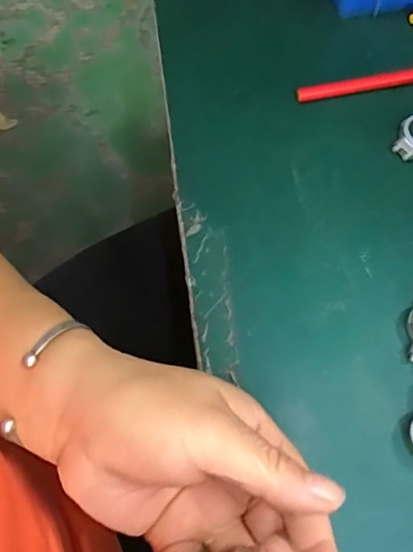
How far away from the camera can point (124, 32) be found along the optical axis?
4.129 feet

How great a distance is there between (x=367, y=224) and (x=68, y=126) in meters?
1.060

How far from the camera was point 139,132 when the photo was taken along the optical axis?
114.5 cm

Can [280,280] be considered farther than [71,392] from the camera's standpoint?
Yes

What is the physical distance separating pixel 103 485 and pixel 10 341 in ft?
0.240

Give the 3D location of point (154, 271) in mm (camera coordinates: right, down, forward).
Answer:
(-52, -8, 505)

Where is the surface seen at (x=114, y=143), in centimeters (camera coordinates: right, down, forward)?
(-22.2, -32.2, 116.7)

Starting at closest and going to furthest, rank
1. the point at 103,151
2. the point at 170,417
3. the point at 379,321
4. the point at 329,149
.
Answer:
the point at 170,417, the point at 379,321, the point at 329,149, the point at 103,151

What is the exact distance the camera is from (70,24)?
51.53 inches

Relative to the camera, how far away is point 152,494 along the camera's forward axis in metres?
0.232

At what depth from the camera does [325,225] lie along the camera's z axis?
301mm

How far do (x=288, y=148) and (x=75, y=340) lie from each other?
0.176m

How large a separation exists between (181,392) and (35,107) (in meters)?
1.237

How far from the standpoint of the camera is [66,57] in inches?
49.63

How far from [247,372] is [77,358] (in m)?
0.094

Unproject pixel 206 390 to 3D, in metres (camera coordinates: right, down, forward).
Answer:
(0.000, 0.044, 0.215)

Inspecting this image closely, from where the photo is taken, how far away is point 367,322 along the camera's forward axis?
28.1 cm

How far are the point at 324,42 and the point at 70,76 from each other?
1082 millimetres

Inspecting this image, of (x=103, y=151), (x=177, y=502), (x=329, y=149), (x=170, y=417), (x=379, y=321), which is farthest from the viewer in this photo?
(x=103, y=151)

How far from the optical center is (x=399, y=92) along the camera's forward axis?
0.315 m

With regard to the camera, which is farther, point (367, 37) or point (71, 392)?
point (367, 37)

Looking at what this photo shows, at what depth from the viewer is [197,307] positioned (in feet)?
0.938
